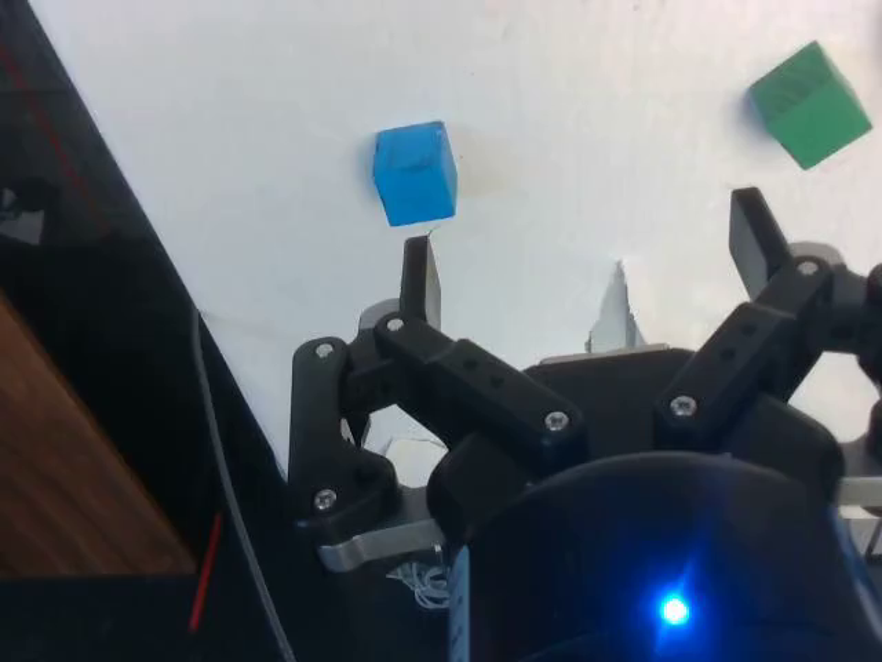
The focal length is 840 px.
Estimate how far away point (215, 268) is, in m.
0.709
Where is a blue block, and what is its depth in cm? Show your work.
Position in the image: (414, 173)
Edges: (405, 125), (424, 223)
Size in the image = √((424 - 405)² + (223 - 125)²) = 100 px
Actual size ≈ 7.0 cm
Distance = focal length · actual size / size in the image = 840 · 7.0 / 100 = 58.8 cm
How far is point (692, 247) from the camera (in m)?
0.671
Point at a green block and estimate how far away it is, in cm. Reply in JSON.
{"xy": [809, 105], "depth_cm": 51.7}
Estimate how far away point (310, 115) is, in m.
0.597
